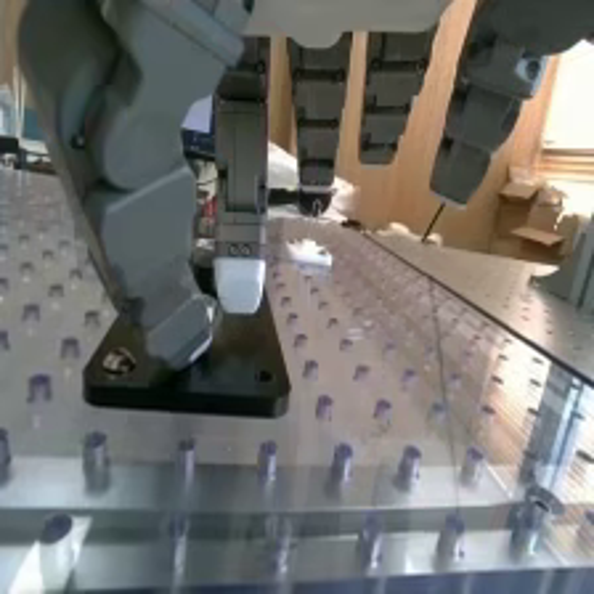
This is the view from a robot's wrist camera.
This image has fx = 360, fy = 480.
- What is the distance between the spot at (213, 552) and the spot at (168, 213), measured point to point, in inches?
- 2.3 inches
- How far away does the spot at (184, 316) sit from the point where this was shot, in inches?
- 3.9 inches
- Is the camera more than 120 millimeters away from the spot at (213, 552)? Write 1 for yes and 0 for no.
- 0
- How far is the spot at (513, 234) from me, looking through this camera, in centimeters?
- 292.1 centimeters
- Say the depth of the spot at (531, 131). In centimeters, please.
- 312.4 centimeters
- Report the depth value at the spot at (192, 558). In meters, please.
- 0.081 meters
